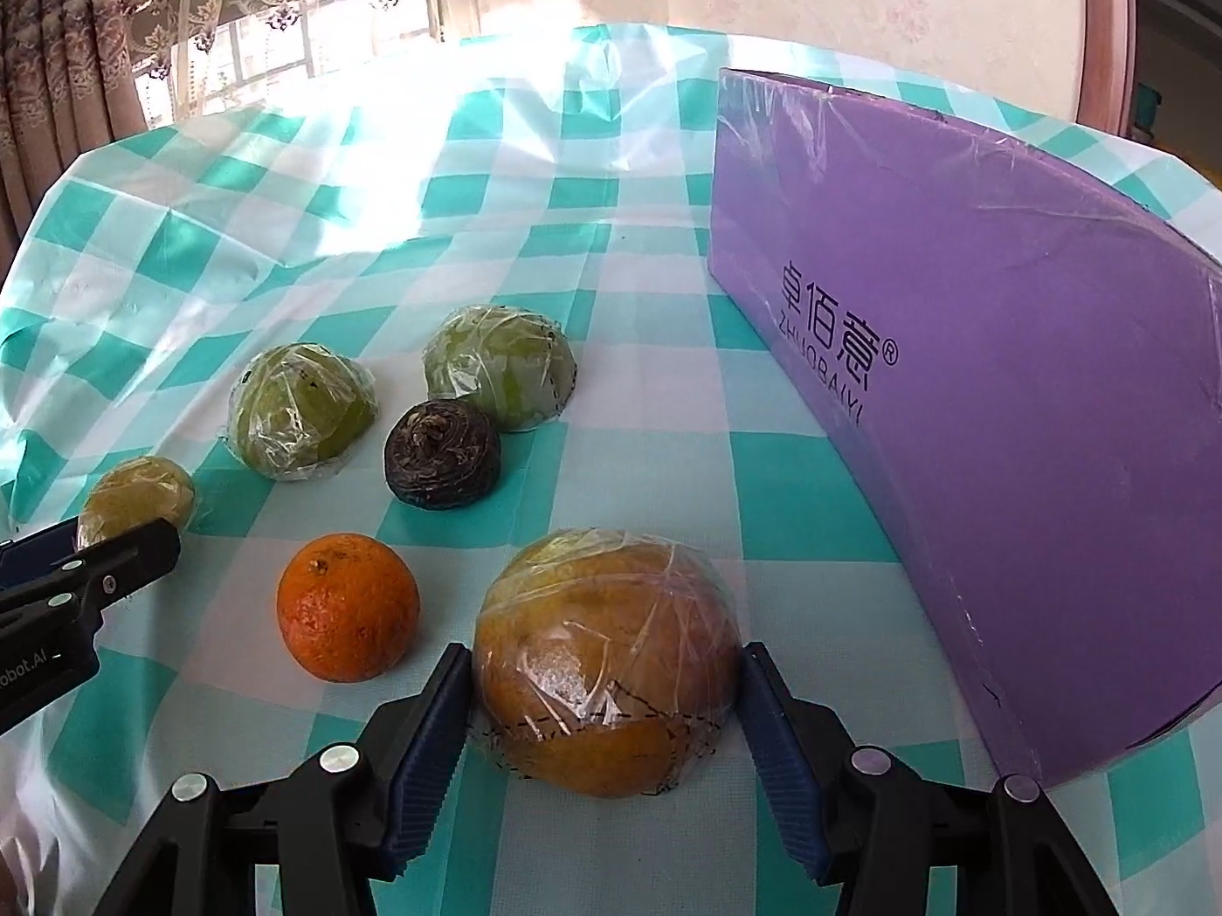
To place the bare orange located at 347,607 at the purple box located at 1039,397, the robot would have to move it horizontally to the right in the image.
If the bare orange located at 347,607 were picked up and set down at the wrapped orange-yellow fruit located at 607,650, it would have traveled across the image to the right.
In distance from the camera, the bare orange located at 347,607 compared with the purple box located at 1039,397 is farther.
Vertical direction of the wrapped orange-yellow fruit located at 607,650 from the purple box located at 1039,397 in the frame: down
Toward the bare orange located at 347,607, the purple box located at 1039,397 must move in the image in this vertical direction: down.
